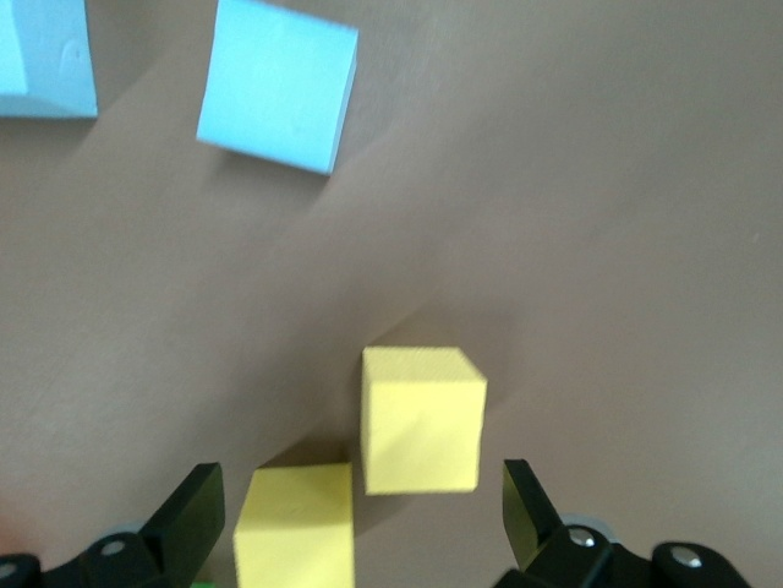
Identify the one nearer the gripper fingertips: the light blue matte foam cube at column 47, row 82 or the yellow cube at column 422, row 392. yellow cube
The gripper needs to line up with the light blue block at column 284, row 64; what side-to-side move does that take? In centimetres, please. 3.6 left
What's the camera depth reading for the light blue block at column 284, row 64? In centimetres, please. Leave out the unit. 20.5
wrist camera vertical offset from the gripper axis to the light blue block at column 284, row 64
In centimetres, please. 15.5 up
